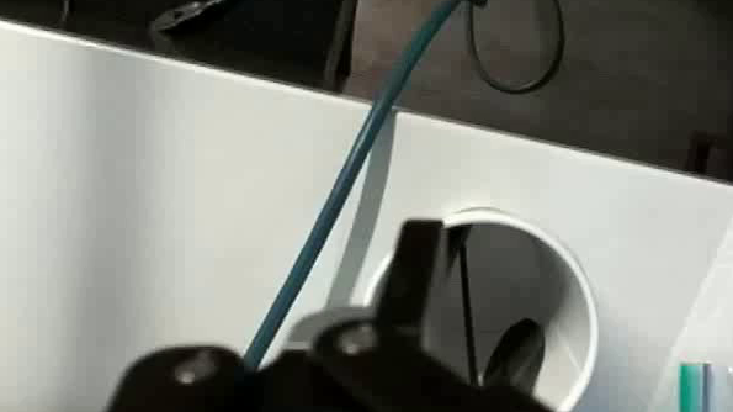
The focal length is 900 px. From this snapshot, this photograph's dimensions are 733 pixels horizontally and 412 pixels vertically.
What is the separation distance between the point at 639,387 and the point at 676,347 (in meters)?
0.03

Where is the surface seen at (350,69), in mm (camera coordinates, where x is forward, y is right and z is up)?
(1361, -21, 203)

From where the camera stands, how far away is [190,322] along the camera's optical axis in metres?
0.48

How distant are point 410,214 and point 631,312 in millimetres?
125

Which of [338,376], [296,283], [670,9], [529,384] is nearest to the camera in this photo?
[338,376]

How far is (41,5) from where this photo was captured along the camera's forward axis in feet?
4.66

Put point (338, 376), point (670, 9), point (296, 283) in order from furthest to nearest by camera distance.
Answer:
point (670, 9) → point (296, 283) → point (338, 376)

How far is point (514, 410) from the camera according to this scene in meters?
0.09

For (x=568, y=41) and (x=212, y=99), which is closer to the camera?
(x=212, y=99)

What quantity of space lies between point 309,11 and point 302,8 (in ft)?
0.04

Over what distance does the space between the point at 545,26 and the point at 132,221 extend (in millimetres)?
983

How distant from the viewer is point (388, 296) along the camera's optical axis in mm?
131

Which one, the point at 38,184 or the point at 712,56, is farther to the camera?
the point at 712,56

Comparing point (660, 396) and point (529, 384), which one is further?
point (660, 396)

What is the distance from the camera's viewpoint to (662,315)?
0.45 meters

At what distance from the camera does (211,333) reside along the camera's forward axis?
0.48 m

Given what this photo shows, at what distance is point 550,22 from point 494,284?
980 mm

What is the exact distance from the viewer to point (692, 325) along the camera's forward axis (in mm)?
452

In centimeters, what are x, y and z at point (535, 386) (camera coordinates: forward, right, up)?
(39.2, 7.4, -7.9)

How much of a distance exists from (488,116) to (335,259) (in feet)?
3.08

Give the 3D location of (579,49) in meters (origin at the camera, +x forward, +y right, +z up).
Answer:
(1.339, 0.324, 0.238)

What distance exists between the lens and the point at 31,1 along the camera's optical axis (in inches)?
55.89

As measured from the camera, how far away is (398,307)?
0.13 meters
